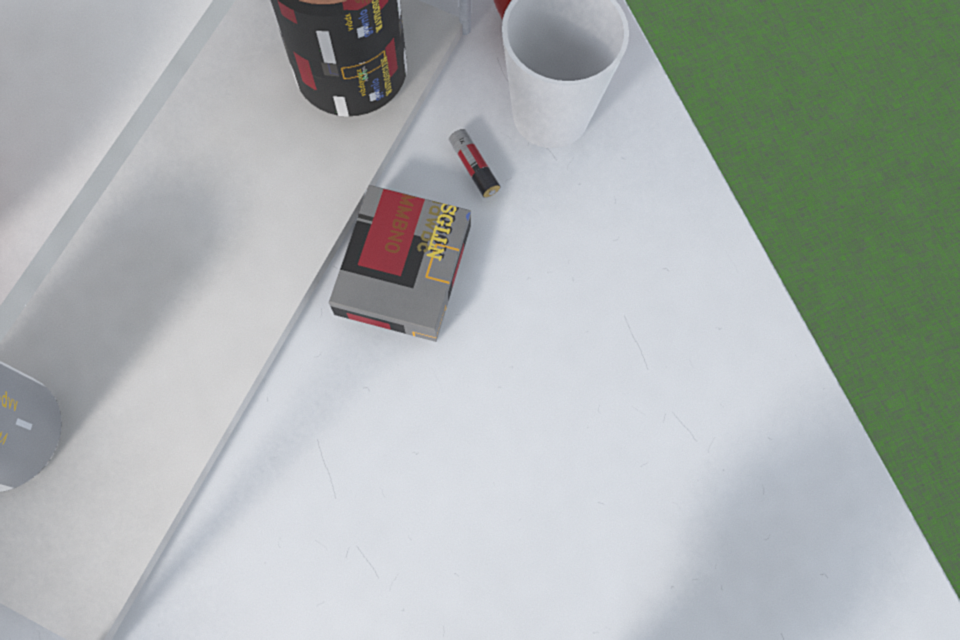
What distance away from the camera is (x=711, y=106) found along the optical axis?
1523 mm

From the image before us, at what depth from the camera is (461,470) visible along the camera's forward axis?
21.69 inches

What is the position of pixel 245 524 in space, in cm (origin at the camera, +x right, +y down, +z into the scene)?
(-14.5, 12.6, 53.9)

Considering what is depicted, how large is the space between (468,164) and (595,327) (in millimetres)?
143

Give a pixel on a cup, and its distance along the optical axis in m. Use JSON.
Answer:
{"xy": [560, 55], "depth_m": 0.609}

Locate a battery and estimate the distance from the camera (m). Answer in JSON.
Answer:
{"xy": [474, 163], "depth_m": 0.602}

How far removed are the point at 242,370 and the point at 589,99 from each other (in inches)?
11.02

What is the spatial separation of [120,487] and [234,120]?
259 mm

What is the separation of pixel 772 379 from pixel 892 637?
6.63 inches

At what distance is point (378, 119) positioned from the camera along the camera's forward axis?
2.014 ft

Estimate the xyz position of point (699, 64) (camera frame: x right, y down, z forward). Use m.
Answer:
(0.389, -0.453, 1.549)

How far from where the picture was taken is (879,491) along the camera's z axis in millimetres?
551

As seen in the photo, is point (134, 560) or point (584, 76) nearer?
point (134, 560)

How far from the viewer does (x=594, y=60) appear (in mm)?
593

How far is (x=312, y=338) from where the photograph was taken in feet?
1.890

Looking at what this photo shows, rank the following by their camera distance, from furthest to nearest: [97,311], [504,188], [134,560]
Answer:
[504,188] → [97,311] → [134,560]

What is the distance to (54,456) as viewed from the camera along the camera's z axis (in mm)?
538

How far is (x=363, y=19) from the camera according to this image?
51.6 centimetres

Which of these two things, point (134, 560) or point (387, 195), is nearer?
point (134, 560)
